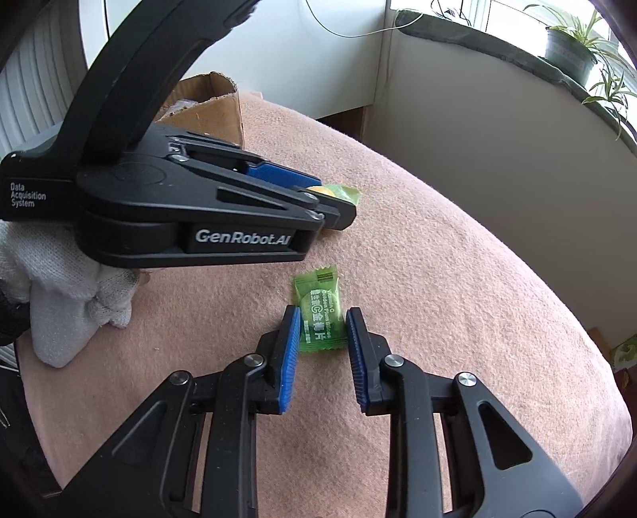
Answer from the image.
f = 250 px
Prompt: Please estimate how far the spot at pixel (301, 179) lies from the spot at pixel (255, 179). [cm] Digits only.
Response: 7.3

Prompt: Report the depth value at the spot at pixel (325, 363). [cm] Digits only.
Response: 11.3

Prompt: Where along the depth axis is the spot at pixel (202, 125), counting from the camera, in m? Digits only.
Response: 0.172

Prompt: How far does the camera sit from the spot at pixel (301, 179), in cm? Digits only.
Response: 16.0

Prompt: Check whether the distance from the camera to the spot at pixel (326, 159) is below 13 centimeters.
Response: no

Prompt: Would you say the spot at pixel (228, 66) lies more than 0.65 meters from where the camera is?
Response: no

